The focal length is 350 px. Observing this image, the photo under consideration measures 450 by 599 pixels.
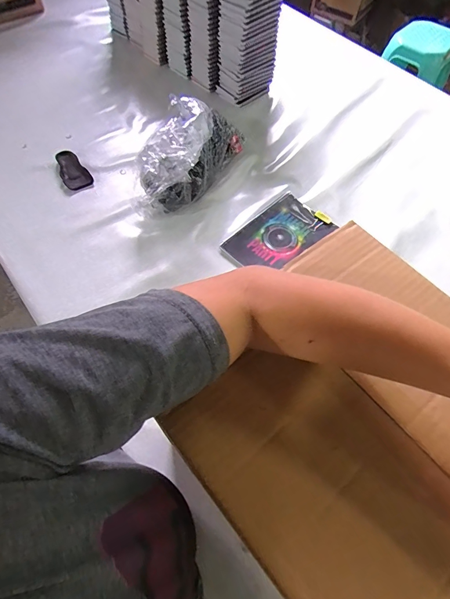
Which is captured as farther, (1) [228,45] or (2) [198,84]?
(2) [198,84]

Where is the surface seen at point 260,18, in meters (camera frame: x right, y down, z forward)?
(0.080, -0.637, 0.794)

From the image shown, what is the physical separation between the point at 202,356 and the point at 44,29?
1.24 metres

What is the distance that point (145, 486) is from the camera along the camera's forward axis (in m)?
0.25

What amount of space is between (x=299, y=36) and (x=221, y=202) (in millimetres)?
515

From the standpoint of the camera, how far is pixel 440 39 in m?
1.58

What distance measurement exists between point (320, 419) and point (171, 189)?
1.766 feet

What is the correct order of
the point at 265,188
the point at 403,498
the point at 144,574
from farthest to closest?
the point at 265,188
the point at 403,498
the point at 144,574

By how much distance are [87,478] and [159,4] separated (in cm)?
110.6

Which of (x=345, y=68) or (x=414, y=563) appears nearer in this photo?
(x=414, y=563)

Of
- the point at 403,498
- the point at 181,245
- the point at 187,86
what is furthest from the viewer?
the point at 187,86

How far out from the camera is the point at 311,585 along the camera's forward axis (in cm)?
22.3

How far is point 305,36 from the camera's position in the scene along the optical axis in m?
0.91

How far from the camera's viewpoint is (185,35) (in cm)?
90.5

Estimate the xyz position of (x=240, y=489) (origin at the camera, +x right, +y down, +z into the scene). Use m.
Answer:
(0.011, 0.137, 0.252)

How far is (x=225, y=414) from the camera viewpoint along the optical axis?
0.28 m

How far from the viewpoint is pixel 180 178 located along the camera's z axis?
2.202 feet

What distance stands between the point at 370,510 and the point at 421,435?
7.0cm

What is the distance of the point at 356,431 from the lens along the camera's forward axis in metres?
0.27

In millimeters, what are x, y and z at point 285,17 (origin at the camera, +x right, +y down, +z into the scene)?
(146, -678, 841)

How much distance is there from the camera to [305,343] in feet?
0.81

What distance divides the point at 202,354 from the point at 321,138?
2.785 ft

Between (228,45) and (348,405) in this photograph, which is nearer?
(348,405)
